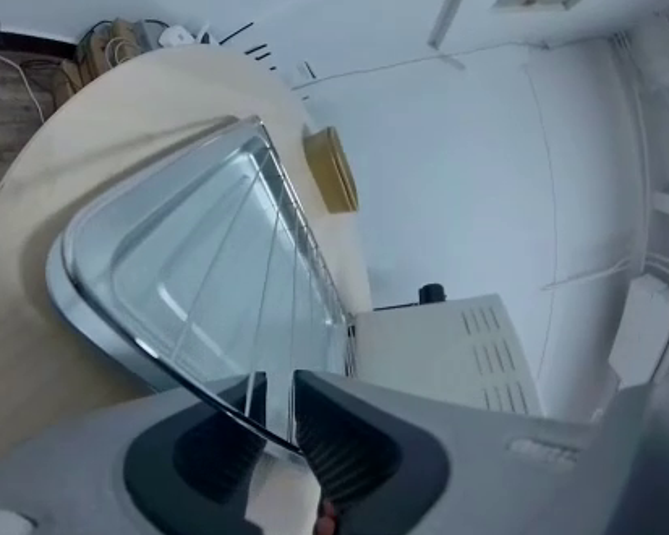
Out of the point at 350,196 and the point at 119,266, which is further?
the point at 350,196

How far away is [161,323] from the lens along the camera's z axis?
97 mm

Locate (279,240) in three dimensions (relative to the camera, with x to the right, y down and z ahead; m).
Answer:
(-0.054, -0.026, 0.236)

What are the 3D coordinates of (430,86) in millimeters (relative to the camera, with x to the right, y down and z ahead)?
(646, -1110, 1310)

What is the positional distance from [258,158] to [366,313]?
0.327m

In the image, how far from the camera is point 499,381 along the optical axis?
288 mm

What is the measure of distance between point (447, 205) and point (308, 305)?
5.326ft

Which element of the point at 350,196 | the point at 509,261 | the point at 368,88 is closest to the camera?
the point at 350,196

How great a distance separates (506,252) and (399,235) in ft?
2.726

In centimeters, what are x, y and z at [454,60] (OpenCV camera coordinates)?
(82.3, -127.3, 122.7)

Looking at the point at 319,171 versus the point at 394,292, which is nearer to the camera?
the point at 319,171

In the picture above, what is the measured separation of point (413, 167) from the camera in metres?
1.533

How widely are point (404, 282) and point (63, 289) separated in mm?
1910

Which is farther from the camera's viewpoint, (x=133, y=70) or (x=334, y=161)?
(x=334, y=161)

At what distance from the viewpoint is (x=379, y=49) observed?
1.126 meters

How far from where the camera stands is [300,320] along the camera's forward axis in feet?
0.839

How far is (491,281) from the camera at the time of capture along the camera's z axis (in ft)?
5.898

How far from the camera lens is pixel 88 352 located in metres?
0.058

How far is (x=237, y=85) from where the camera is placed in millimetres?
197

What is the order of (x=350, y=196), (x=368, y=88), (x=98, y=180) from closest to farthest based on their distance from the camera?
(x=98, y=180)
(x=350, y=196)
(x=368, y=88)

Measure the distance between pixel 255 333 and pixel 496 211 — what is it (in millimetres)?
1916

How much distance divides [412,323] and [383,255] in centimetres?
142.6

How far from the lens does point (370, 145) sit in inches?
58.60
